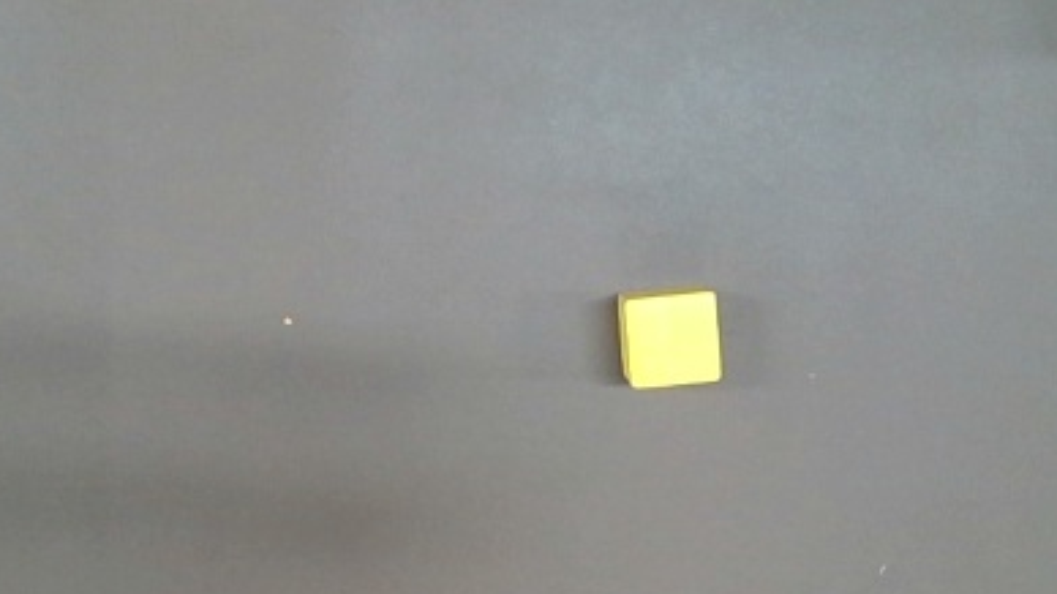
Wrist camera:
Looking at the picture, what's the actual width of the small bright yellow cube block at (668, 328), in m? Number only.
0.053
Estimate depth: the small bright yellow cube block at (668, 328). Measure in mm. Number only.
570
